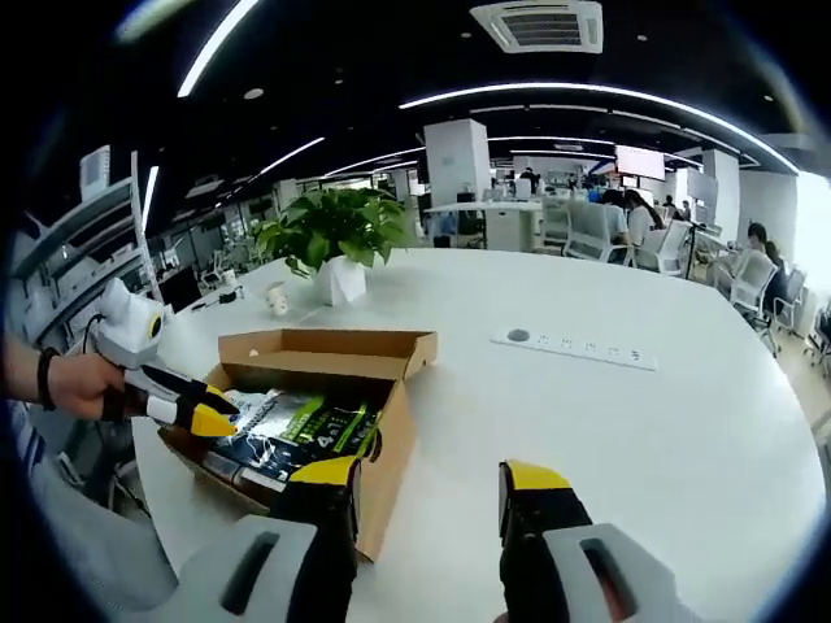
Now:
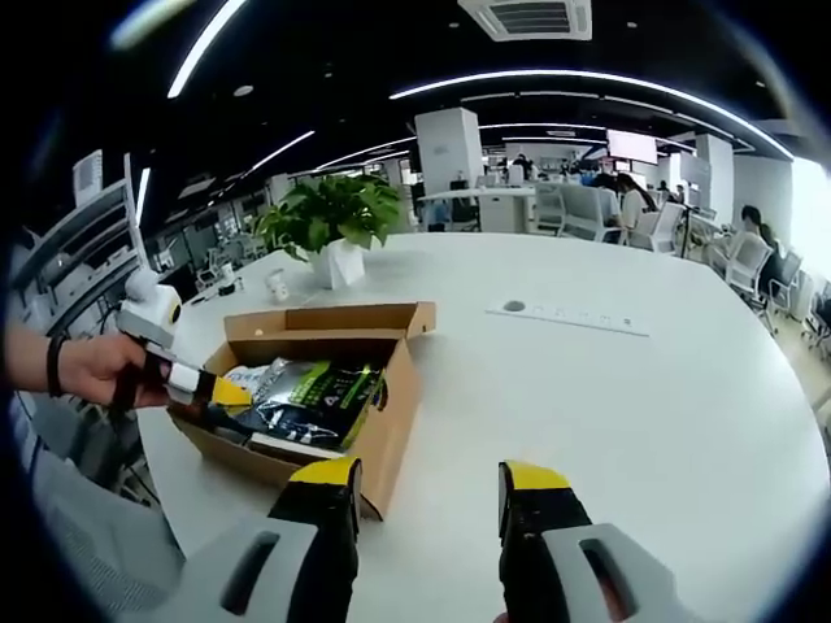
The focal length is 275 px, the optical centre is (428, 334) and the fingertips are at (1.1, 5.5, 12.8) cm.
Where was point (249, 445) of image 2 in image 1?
[239, 481]
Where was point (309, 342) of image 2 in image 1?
[303, 373]
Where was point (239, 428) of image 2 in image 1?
[230, 458]
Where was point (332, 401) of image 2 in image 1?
[325, 443]
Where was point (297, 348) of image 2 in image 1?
[291, 379]
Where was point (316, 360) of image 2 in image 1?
[310, 393]
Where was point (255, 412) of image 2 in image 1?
[245, 444]
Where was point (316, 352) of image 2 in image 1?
[310, 384]
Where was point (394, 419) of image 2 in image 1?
[387, 466]
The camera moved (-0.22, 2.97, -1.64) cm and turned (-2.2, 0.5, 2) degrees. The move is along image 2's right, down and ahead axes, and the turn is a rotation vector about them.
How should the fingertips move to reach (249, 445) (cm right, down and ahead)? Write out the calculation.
Same point in image 1: (239, 481)
Lens distortion: too large to triangulate
Depth by eye ≈ 20.8 cm
Right of the camera ≈ -17.2 cm
Down from the camera ≈ 10.7 cm
Offset = (right, down, depth) - fingertips = (-17.2, 10.7, 20.8) - (1.1, 5.5, 12.8) = (-18.3, 5.2, 8.0) cm
Would the fingertips close on that exact spot? no
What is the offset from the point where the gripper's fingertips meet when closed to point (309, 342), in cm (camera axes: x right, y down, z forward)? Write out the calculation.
Same point in image 1: (303, 373)
Lens distortion: too large to triangulate
Depth by eye ≈ 30.0 cm
Right of the camera ≈ -13.9 cm
Down from the camera ≈ 0.8 cm
Offset = (right, down, depth) - fingertips = (-13.9, 0.8, 30.0) - (1.1, 5.5, 12.8) = (-15.0, -4.7, 17.2) cm
Would the fingertips close on that exact spot? no
